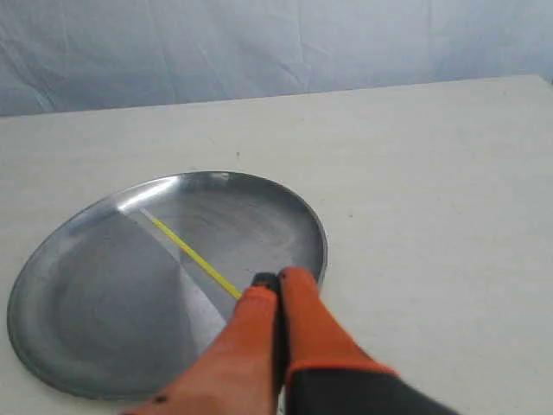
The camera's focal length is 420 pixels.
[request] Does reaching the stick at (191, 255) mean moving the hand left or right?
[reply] Left
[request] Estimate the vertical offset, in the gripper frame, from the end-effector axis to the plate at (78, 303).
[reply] 13.3 centimetres down
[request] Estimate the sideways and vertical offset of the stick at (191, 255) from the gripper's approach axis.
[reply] 7.5 centimetres left and 11.4 centimetres down
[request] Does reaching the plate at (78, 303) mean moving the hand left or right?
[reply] Left
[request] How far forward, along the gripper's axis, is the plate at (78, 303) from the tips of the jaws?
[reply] 19.5 centimetres
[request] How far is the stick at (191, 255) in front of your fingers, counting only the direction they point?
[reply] 23.8 centimetres
